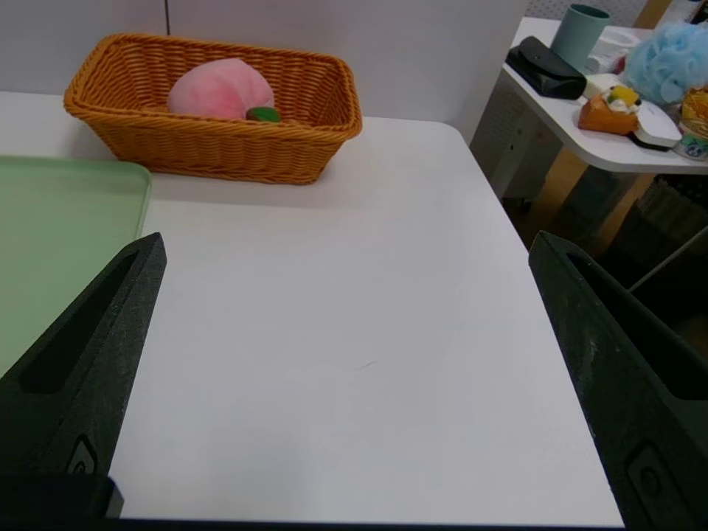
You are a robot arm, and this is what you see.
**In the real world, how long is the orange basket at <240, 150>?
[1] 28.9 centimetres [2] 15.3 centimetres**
[1]

